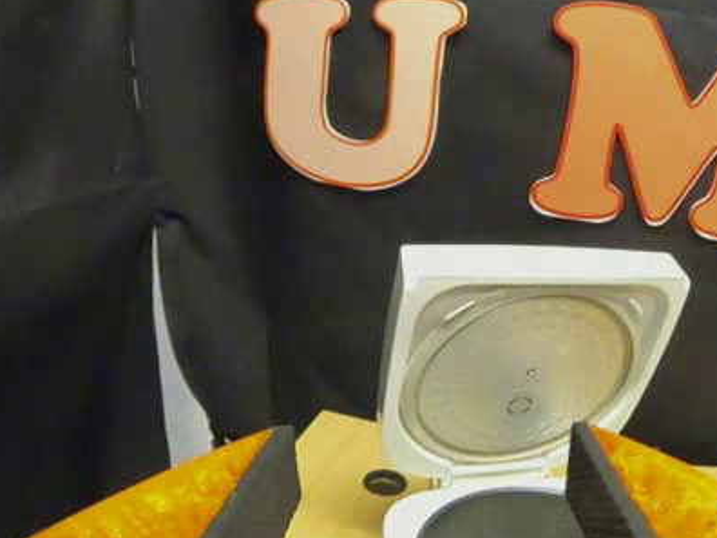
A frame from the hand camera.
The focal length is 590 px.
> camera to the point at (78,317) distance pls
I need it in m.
0.847
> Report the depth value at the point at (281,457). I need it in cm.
14.5
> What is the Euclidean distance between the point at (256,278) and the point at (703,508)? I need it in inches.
39.1
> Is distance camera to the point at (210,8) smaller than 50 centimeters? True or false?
False
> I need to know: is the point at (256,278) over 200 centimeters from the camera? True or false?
False
